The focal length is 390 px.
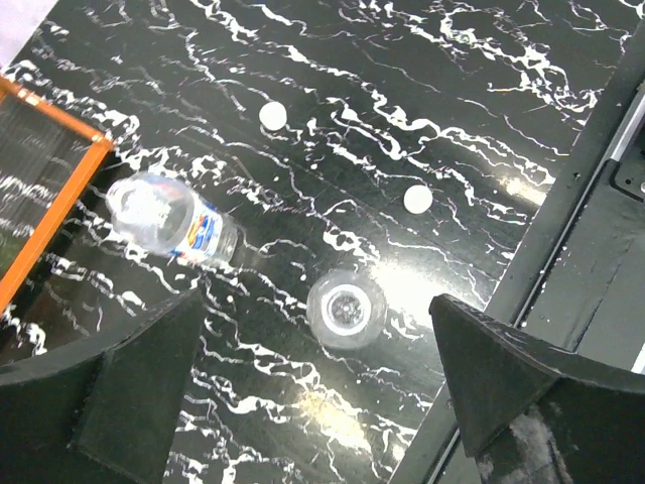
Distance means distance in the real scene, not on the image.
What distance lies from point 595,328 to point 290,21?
1.728 ft

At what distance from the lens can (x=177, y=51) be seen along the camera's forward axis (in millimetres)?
523

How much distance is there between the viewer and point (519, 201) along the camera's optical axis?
18.16 inches

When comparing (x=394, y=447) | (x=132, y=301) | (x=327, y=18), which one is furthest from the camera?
(x=327, y=18)

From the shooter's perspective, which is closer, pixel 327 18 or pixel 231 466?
pixel 231 466

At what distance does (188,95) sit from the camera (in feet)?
1.678

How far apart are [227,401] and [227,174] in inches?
10.63

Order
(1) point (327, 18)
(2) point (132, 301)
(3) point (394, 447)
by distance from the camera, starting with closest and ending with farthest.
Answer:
1. (3) point (394, 447)
2. (2) point (132, 301)
3. (1) point (327, 18)

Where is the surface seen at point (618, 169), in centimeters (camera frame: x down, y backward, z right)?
(-8.8, -45.1, 34.2)

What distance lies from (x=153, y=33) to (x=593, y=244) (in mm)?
618

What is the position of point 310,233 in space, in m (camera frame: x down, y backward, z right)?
(-0.015, -0.471, -0.016)

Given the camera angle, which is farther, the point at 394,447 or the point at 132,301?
the point at 132,301

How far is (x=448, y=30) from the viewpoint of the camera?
0.501 m

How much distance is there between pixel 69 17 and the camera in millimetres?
543

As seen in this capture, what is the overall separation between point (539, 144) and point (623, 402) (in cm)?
48.5

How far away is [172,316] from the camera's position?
0.118 metres

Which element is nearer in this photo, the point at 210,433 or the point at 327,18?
the point at 210,433

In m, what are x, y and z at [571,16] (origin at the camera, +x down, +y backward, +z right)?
(-0.291, -0.493, 0.315)

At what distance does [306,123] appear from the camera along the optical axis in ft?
1.619

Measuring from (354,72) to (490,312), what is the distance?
338 millimetres

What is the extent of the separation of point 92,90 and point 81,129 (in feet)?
0.297

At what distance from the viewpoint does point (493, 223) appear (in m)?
0.459

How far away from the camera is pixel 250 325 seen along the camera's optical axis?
18.04 inches
